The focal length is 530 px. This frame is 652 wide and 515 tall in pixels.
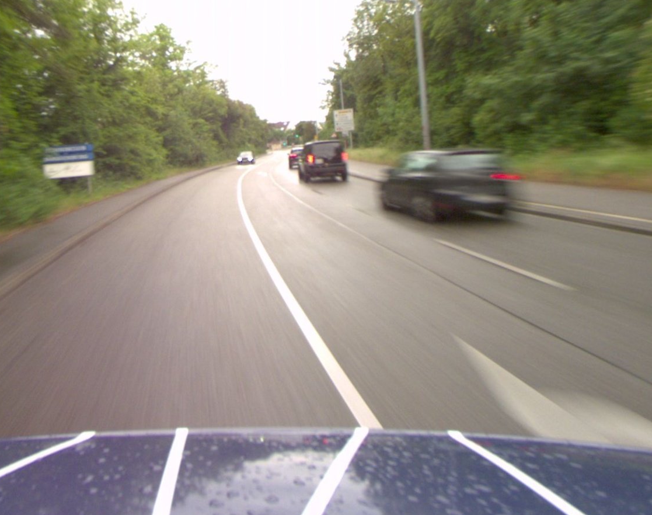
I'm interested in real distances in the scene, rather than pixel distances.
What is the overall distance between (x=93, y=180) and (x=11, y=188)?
8852 mm

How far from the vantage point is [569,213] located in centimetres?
1303

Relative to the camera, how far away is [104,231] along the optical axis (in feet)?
35.8

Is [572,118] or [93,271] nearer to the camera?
[93,271]

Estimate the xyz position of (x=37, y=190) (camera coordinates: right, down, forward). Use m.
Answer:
(-7.31, -1.56, 12.19)

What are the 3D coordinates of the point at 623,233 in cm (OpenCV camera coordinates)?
(474, -52, 1064)

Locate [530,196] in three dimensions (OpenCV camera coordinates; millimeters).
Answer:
(3263, -1109, 10217)

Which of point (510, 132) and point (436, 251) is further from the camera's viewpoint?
point (510, 132)

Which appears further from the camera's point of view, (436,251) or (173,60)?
(173,60)

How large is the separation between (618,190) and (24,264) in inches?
538

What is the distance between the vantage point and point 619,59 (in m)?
21.0

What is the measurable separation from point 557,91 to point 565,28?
16.1 feet

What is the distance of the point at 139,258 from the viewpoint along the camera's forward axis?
8.32m

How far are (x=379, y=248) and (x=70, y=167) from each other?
12.4m

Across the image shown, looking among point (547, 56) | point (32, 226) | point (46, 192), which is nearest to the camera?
point (32, 226)

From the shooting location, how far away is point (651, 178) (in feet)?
46.7

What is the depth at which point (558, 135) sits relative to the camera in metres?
21.5

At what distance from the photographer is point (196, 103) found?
56921 mm

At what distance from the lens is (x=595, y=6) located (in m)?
23.4

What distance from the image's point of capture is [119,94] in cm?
2595

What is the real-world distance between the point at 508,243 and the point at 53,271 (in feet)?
24.6

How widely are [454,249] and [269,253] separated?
3109mm

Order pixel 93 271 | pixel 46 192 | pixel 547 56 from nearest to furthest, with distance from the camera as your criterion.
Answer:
1. pixel 93 271
2. pixel 46 192
3. pixel 547 56
